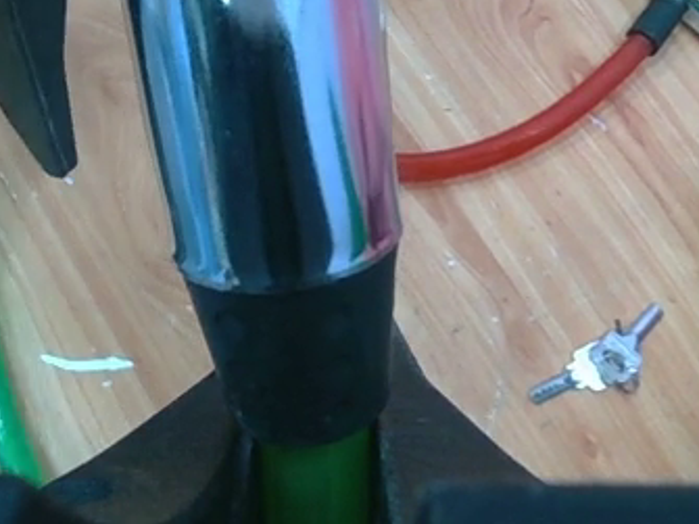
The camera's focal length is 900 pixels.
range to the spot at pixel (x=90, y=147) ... 36cm
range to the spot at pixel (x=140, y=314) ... 35cm
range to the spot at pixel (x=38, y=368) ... 34cm
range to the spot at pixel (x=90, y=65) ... 37cm
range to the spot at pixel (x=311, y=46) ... 7cm
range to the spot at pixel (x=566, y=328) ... 38cm
